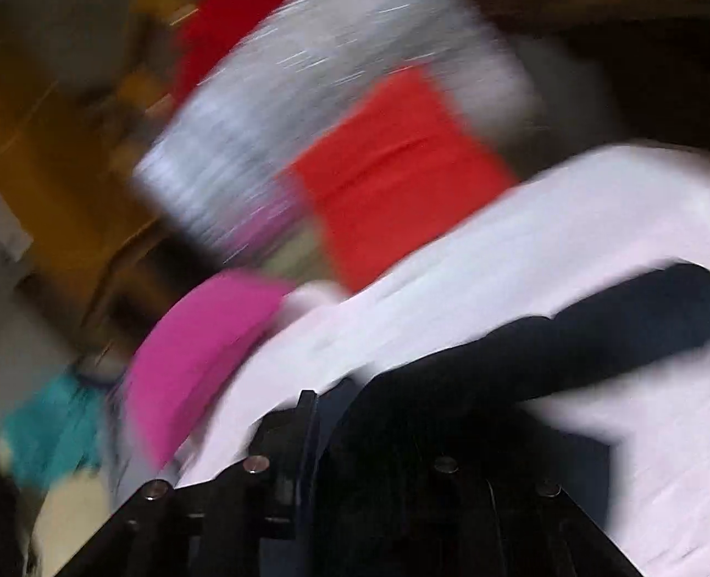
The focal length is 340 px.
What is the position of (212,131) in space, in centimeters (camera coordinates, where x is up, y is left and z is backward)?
(42.5, 37.3, -77.7)

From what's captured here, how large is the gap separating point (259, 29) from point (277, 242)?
606 millimetres

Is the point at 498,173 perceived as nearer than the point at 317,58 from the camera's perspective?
Yes

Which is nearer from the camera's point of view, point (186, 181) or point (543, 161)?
point (543, 161)

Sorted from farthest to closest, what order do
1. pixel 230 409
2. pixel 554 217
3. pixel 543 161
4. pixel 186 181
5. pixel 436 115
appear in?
pixel 186 181
pixel 543 161
pixel 436 115
pixel 230 409
pixel 554 217

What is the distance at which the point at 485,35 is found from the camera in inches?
22.22

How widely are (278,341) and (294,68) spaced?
629 mm

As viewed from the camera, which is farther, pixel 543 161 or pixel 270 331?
pixel 543 161

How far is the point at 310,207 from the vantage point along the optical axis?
0.776 m

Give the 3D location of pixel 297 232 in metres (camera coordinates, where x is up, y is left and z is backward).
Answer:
(0.159, 0.163, -0.940)

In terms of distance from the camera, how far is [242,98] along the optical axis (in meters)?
0.725

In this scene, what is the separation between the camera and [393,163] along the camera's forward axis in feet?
2.121

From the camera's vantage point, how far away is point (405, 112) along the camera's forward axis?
0.641 m

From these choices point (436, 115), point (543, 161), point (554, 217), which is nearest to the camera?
point (554, 217)

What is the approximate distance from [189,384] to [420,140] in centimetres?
62.1

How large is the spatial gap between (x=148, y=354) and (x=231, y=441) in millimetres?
249

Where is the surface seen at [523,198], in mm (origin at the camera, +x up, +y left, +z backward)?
(143, -261, -465)

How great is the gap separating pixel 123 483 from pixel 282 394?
51.0 cm

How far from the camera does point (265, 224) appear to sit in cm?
93.3

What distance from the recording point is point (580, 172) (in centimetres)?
40.6

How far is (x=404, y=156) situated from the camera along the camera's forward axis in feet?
2.089

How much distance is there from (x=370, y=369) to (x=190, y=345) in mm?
316

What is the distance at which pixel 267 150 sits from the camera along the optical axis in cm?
80.8
